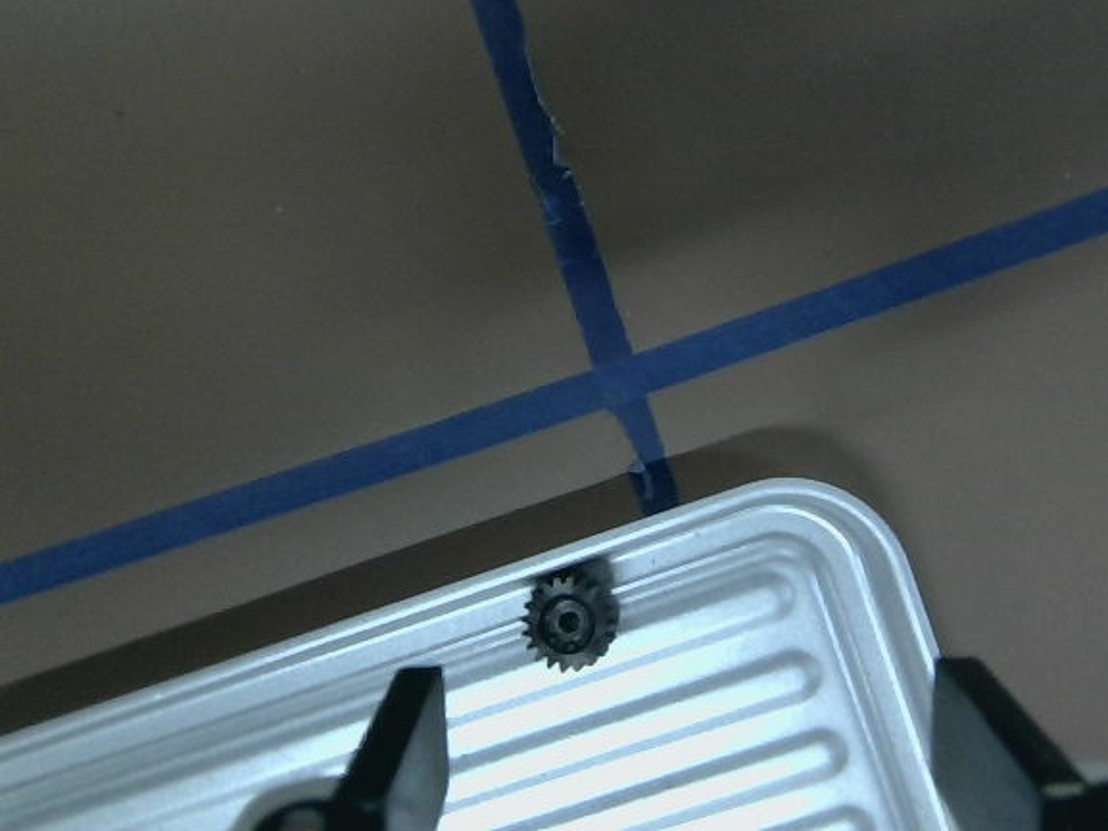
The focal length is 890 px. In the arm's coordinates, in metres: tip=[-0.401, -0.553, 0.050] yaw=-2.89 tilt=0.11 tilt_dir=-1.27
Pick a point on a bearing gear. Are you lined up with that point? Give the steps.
Bearing gear: pixel (569, 609)
Spot straight below the gripper: (670, 612)
Offset right in the picture ≈ -0.023 m
Offset up in the picture ≈ 0.004 m
Picture right, in the arm's axes = (cos(yaw), sin(yaw)) = (cos(-2.89), sin(-2.89)) = (-0.969, -0.249)
Picture up, in the arm's axes = (-sin(yaw), cos(yaw)) = (0.249, -0.969)
Move = offset right × picture right + offset up × picture up = -0.023 × (-0.969, -0.249) + 0.004 × (0.249, -0.969) = (0.023, 0.002) m
Goal = tip + move = (-0.401, -0.553) + (0.023, 0.002) = (-0.378, -0.551) m
Length of the move = √(0.023² + 0.002²) = 0.023 m
Lined up (within 0.02 m)? 0.023 ≥ 0.02, so no
